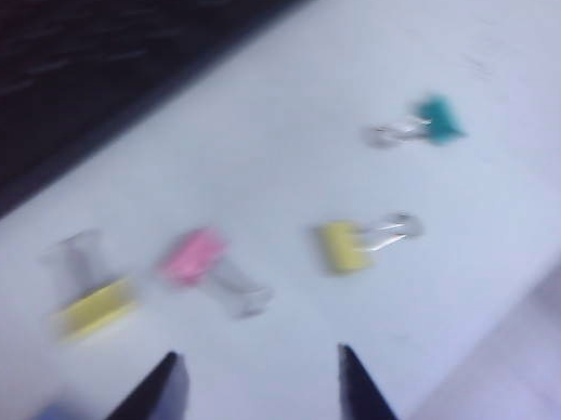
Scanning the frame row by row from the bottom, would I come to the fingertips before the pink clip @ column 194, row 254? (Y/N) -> Y
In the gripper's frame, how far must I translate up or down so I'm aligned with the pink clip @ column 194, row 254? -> down by 7.1 centimeters
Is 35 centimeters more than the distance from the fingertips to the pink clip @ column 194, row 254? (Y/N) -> Y
